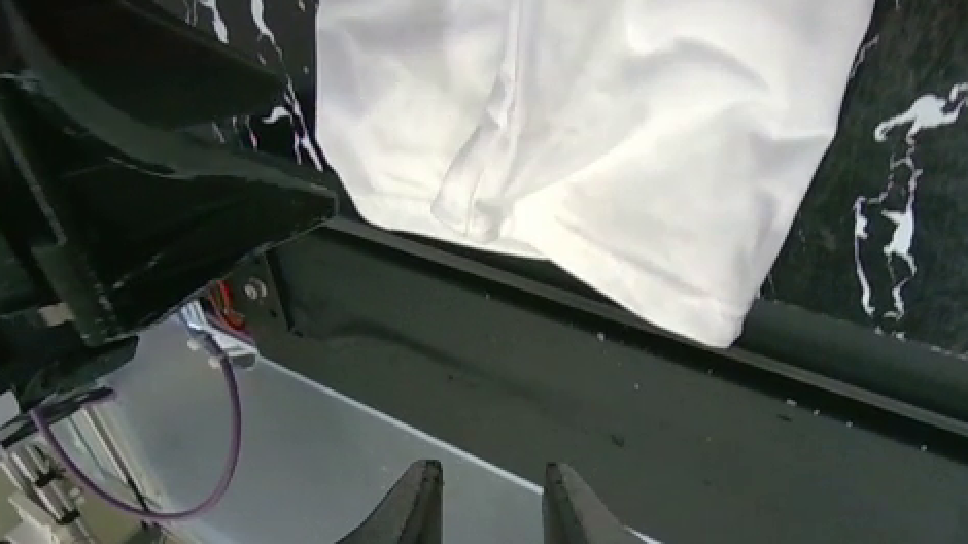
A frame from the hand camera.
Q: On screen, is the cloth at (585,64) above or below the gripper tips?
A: In the camera image, the cloth at (585,64) is above the gripper tips.
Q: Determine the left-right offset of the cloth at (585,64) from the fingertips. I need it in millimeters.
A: Taken left-right from the claw, the cloth at (585,64) is located 30 millimeters right.
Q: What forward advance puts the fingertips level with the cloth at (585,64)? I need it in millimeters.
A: For the fingertips to be even with the cloth at (585,64), the arm must advance 166 millimeters.
